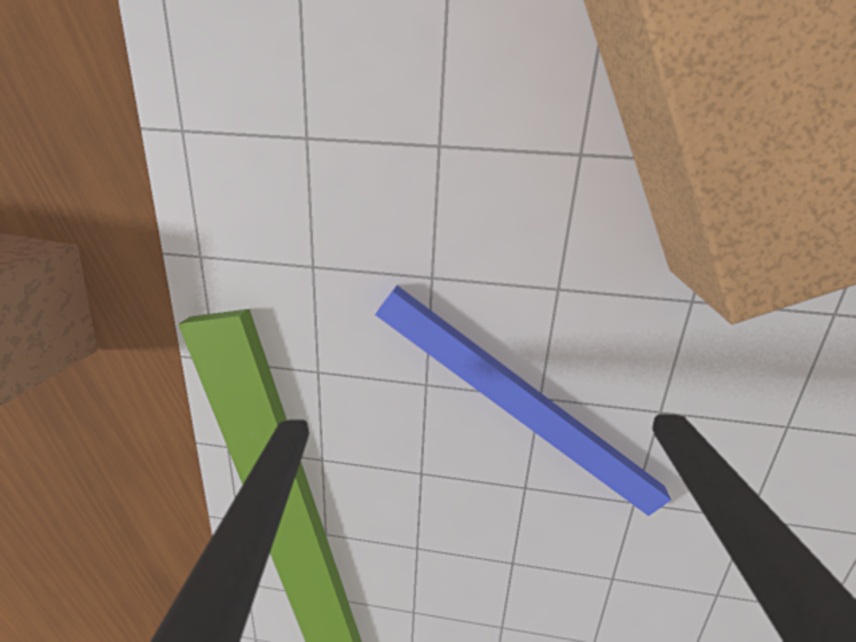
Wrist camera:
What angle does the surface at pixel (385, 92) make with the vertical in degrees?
90°
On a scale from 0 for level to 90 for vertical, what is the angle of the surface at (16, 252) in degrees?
90°
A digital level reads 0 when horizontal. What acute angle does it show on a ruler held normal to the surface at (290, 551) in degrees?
90°
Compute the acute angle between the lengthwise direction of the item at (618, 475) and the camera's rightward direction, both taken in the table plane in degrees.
37°
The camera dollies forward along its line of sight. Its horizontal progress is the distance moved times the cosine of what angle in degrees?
66°
